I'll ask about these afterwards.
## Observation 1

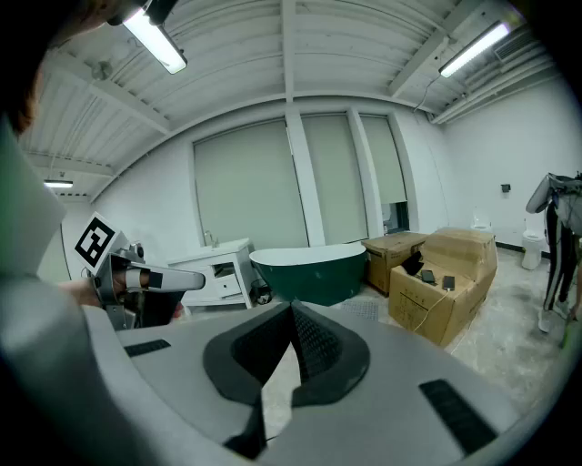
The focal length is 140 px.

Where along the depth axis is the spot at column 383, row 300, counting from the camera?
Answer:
1.16 m
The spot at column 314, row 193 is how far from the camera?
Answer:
1.74 m
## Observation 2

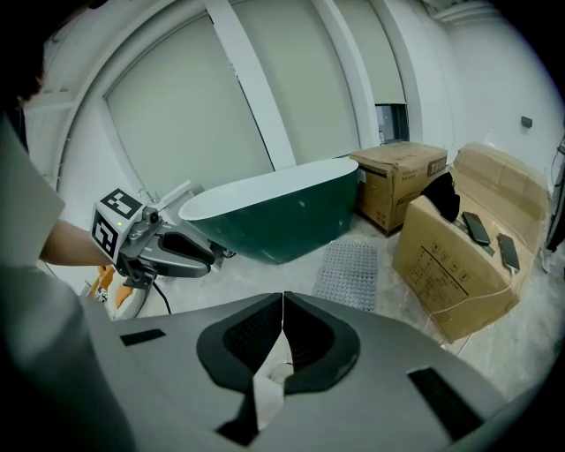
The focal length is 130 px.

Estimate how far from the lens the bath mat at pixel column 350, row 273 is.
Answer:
0.75 m
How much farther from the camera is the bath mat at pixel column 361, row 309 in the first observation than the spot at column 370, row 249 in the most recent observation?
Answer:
0.31 m
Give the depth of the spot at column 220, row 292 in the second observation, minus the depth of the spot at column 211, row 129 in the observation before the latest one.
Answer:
-0.61 m
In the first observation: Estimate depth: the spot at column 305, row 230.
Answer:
1.93 m
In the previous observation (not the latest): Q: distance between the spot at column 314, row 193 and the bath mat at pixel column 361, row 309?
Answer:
1.44 m
